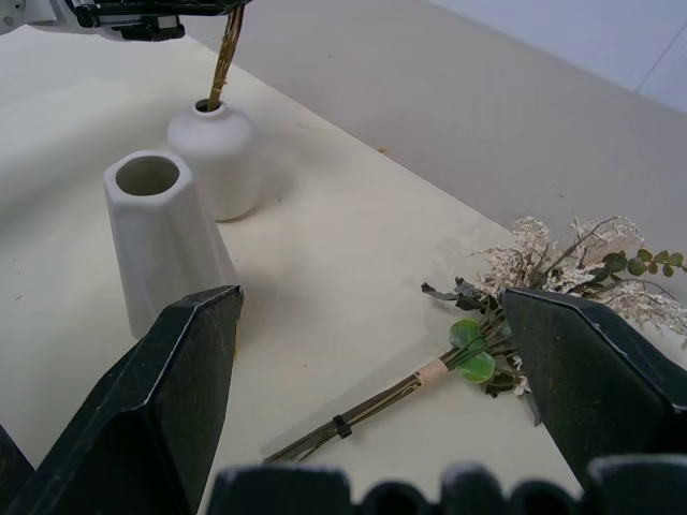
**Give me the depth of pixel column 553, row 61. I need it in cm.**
Estimated at 65.3 centimeters.

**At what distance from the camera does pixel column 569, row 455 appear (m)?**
Estimated at 0.077 meters.

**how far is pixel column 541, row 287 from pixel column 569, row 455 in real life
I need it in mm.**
~240 millimeters

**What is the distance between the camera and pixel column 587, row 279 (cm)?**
Estimated at 28.3 centimeters.

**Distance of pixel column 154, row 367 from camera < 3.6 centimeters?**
No.

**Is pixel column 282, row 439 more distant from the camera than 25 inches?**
No.

